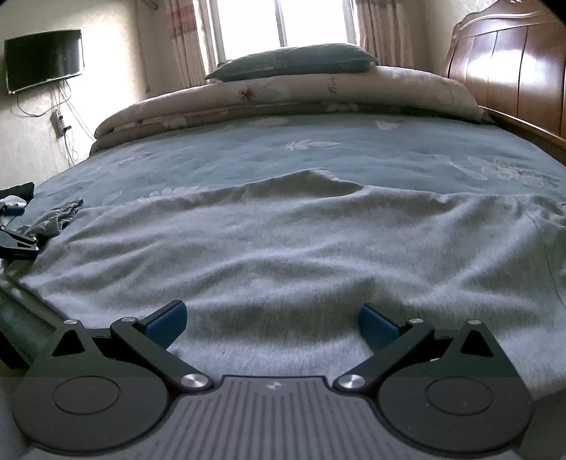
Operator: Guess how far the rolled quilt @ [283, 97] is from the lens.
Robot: 89.9 centimeters.
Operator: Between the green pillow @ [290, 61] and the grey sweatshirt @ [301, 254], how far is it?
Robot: 97.3 centimeters.
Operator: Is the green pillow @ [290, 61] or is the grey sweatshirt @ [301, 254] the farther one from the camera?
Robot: The green pillow.
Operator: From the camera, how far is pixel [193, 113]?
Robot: 104.6 centimeters.
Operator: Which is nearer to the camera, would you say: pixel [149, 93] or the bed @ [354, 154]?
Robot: The bed @ [354, 154].
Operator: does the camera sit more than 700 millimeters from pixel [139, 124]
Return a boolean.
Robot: True
